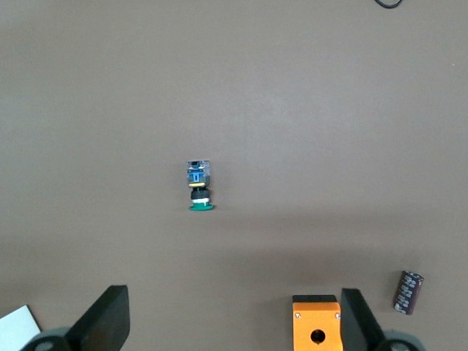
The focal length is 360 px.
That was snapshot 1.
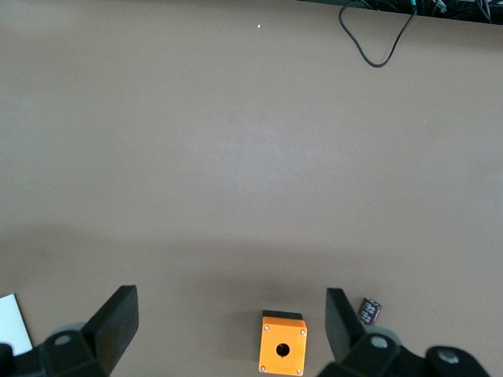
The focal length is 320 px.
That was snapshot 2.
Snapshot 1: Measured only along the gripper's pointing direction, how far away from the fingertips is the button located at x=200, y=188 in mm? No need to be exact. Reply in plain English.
Roughly 417 mm ahead of the tips.

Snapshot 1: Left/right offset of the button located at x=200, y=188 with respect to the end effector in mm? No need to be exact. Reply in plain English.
84 mm left, more or less.

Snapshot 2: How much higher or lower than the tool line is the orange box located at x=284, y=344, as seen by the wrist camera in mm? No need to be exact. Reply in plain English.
Roughly 252 mm down.

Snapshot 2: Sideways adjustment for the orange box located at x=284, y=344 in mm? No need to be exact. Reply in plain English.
Maybe 60 mm right.

